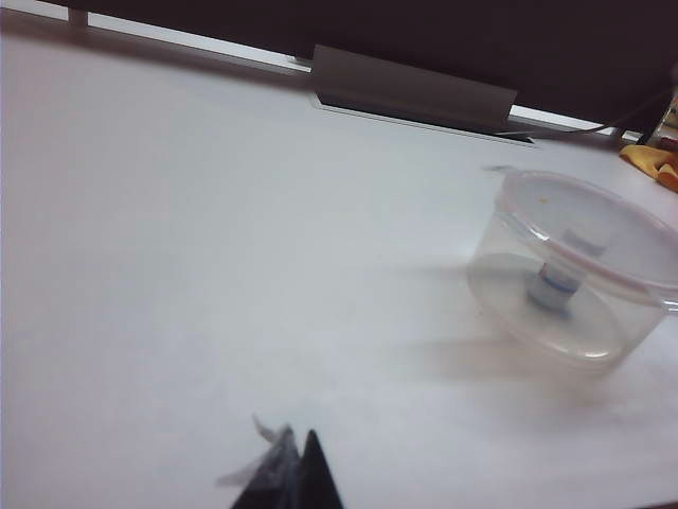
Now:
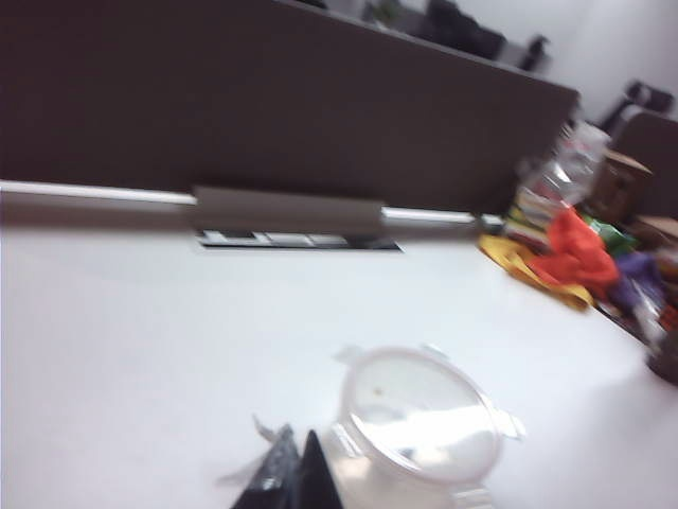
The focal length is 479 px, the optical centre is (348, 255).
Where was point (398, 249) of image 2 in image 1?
[531, 142]
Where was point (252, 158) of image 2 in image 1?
[377, 20]
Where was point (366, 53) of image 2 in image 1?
out of view
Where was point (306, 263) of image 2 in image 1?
[429, 134]
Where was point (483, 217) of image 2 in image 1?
[625, 130]
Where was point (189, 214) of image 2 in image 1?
[305, 80]
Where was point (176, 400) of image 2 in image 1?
[301, 204]
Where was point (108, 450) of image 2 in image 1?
[233, 224]
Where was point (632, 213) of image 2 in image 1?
out of view
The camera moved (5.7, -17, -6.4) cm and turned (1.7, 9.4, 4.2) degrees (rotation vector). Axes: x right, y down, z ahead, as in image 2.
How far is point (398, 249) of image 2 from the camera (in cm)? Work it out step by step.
In image 1: (531, 142)
Lens distortion: small
With the camera's turn undone = (531, 142) rotated by (-1.7, -9.4, -4.2) degrees = (437, 152)
Disparity in y = 152 - 249 = -97 px
Pixels from centre = 152 - 255 = -103 px
Depth = (focal length * move down - pixels from centre * move ahead) / disparity = (479 * (-17) - (-103) * (-6.4)) / (-97) = (-8143 - 659.2) / (-97) = -8802.2 / (-97) = 90.7 cm
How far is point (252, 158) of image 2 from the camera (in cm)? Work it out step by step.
In image 1: (377, 20)
Lens distortion: small
With the camera's turn undone = (377, 20) rotated by (-1.7, -9.4, -4.2) degrees = (282, 37)
Disparity in y = 37 - 158 = -121 px
Pixels from centre = 37 - 255 = -218 px
Depth = (focal length * move down - pixels from centre * move ahead) / disparity = (479 * (-17) - (-218) * (-6.4)) / (-121) = (-8143 - 1395.2) / (-121) = -9538.2 / (-121) = 78.8 cm
